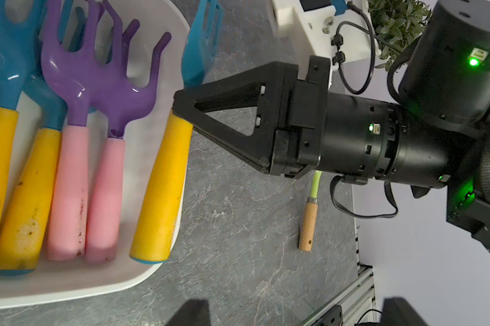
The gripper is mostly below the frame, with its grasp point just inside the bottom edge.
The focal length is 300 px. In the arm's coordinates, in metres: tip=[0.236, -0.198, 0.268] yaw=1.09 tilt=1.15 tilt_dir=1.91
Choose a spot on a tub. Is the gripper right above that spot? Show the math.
Tub: pixel (21, 296)
Going straight down, the gripper lands at: (31, 267)
Offset right in the picture ≈ -0.013 m
Offset up in the picture ≈ -0.012 m
Picture right, in the arm's axes = (cos(yaw), sin(yaw)) = (cos(1.09), sin(1.09)) = (0.462, 0.887)
Picture up, in the arm's axes = (-sin(yaw), cos(yaw)) = (-0.887, 0.462)
Move = offset right · picture right + offset up · picture up = -0.013 · (0.462, 0.887) + (-0.012) · (-0.887, 0.462) = (0.005, -0.017) m
Target = tip + move = (0.236, -0.198) + (0.005, -0.017) = (0.241, -0.215) m
Distance to move = √(0.005² + (-0.017)²) = 0.018 m
Lined up (within 0.02 m)? 0.018 < 0.02, so yes
